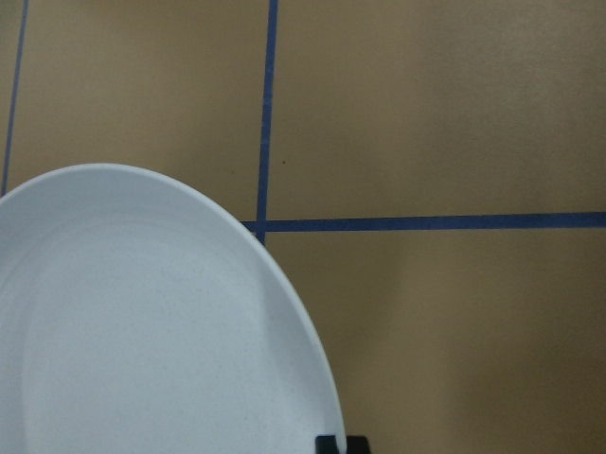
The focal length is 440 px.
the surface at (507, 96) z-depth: 31.9 centimetres
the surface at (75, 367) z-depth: 20.7 centimetres
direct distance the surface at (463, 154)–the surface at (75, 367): 28.4 centimetres
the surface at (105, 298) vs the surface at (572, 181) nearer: the surface at (105, 298)
